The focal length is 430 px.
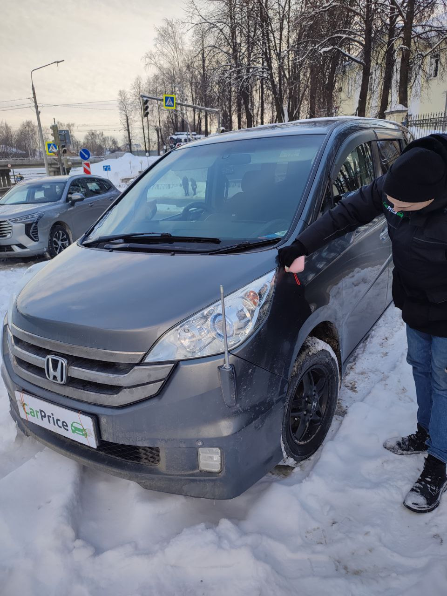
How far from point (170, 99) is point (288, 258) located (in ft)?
67.3

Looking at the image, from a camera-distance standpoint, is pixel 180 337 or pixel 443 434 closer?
pixel 180 337

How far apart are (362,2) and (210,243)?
66.1 feet

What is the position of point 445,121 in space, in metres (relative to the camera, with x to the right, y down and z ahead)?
(10.88, -8.67, 20.91)

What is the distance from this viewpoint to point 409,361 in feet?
7.92

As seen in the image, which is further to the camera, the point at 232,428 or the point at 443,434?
the point at 443,434

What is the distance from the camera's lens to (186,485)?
182 centimetres

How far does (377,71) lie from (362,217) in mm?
26877

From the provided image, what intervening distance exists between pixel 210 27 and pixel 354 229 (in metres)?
27.4

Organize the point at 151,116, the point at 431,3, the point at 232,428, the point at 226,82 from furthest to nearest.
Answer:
the point at 151,116
the point at 226,82
the point at 431,3
the point at 232,428

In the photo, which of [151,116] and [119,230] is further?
[151,116]

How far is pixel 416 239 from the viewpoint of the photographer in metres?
1.90

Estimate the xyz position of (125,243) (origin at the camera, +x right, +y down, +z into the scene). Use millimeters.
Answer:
(-594, -330, 2572)

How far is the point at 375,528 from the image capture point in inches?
78.6

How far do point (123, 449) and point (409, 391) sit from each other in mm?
2116

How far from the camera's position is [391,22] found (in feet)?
57.9

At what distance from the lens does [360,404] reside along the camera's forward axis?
285cm

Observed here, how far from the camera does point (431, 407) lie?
2.29 m

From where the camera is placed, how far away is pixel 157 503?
2117 millimetres

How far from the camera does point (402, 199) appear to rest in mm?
1812

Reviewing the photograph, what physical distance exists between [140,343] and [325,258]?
1.17m

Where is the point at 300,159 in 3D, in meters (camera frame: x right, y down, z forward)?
(0.48, -0.85, 2.64)

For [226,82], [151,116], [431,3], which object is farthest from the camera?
[151,116]
